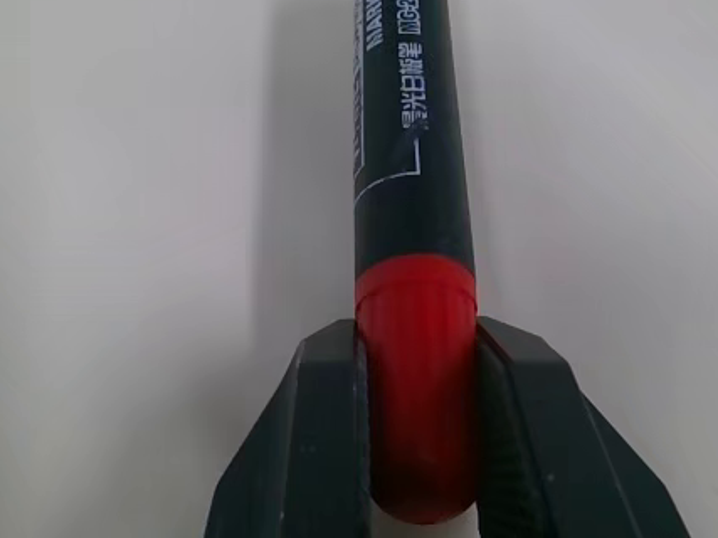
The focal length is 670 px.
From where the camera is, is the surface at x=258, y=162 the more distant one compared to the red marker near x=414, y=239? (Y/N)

Y.

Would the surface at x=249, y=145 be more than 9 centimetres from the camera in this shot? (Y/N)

Y.

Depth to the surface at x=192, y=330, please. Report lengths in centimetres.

11.1 centimetres.

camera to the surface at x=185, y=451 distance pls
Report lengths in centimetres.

9.8 centimetres.

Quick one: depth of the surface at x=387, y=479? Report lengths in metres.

0.079 metres.

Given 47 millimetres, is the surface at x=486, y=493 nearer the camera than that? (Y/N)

N.

